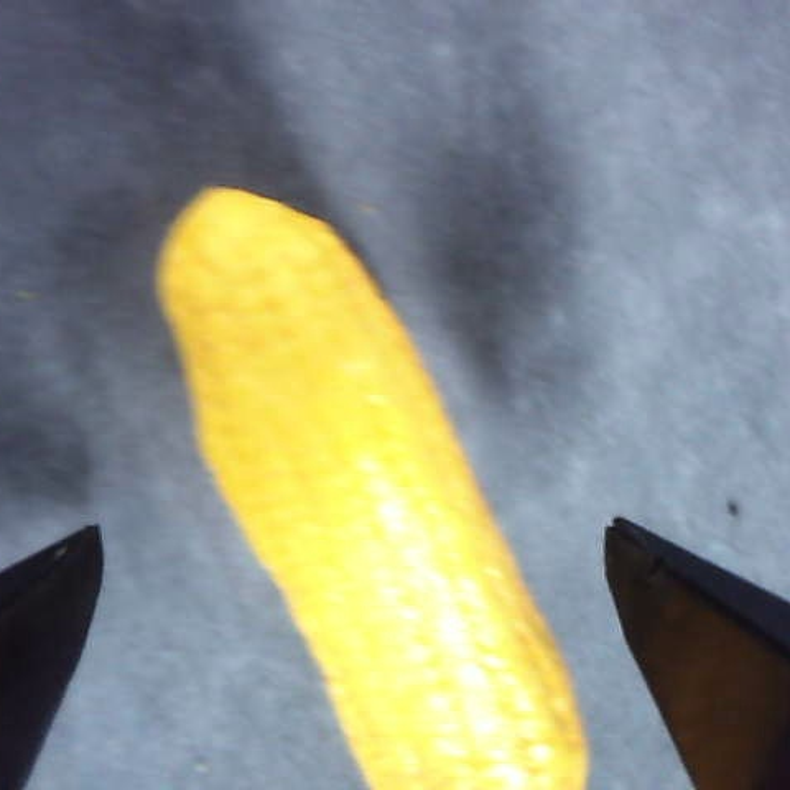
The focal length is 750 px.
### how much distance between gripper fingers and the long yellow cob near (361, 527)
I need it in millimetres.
9 millimetres

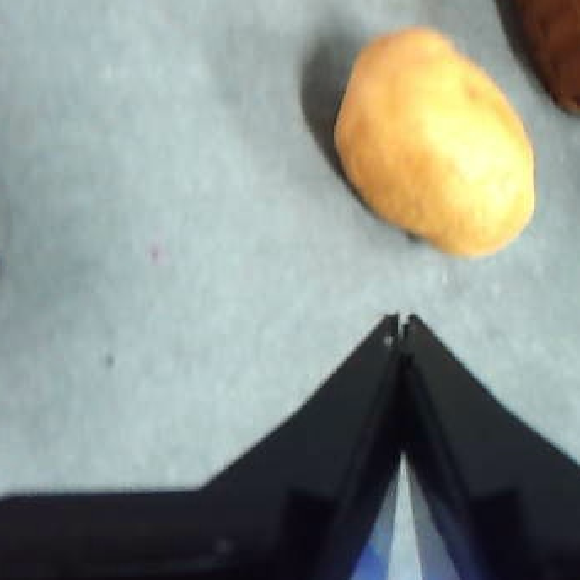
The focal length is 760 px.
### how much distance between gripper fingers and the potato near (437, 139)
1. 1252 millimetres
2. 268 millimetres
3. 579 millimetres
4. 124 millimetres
4

